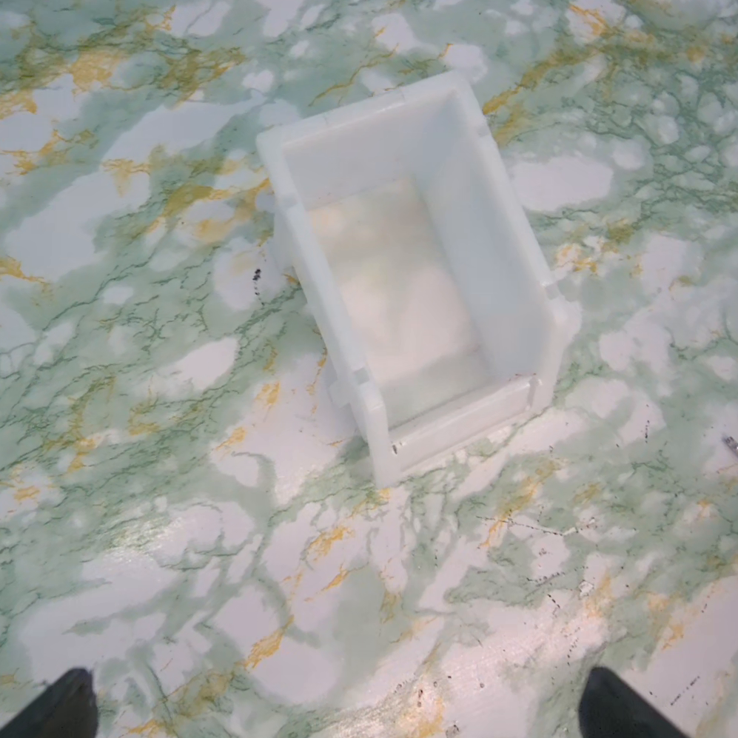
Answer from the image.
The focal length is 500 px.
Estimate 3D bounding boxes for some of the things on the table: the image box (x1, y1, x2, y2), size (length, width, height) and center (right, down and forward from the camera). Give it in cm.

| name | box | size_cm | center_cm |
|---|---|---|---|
| white plastic bin | [258, 73, 562, 486] | [17.5, 12.6, 7.9] | [1.8, -3.7, 29.6] |

